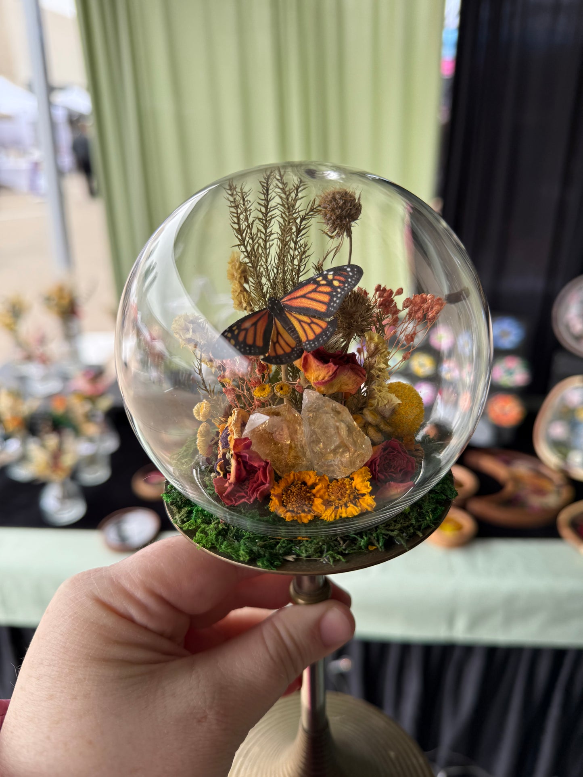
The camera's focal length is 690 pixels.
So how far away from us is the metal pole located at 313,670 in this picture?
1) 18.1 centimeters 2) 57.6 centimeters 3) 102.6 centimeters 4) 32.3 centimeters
4
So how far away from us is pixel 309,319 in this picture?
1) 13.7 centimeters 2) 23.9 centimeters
2
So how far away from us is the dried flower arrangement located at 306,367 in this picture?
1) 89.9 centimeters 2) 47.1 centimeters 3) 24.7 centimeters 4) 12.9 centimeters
3
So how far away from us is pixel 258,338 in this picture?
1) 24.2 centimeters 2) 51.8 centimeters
1
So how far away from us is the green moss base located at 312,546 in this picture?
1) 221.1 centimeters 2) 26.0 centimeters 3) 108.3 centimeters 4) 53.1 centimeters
2
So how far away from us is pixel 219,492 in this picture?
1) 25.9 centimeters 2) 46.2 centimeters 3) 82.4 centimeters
1
